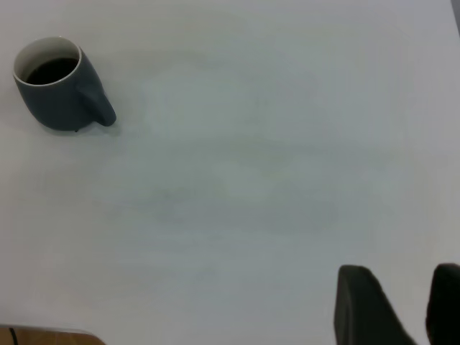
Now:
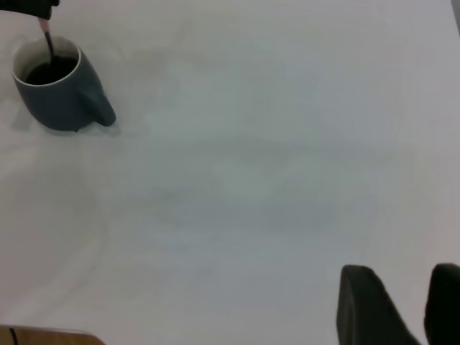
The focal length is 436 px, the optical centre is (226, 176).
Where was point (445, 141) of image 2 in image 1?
[446, 142]
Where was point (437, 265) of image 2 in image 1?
[439, 265]
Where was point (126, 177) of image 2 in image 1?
[126, 177]
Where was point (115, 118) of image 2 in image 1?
[115, 118]
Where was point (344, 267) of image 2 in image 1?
[341, 267]
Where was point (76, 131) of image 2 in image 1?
[76, 131]
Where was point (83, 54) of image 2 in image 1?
[83, 55]
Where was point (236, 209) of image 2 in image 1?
[236, 209]
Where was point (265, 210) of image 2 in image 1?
[265, 211]
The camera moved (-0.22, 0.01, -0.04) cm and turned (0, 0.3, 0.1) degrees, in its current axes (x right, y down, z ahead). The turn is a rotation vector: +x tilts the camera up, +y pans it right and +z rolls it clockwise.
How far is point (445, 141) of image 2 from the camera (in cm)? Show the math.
Same point in image 1: (446, 142)
Lens distortion: small
Without the rotation = (446, 142) rotated by (0, -0.3, -0.1) degrees = (443, 142)
Parallax in x = 443 − 445 = -2 px, too small to triangulate
Depth by eye ≈ 56.2 cm
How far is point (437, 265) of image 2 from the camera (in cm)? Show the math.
Same point in image 1: (439, 265)
Lens distortion: small
Without the rotation = (439, 265) rotated by (0, -0.3, -0.1) degrees = (436, 264)
Parallax in x = 436 − 437 = -1 px, too small to triangulate
Depth by eye ≈ 48.4 cm
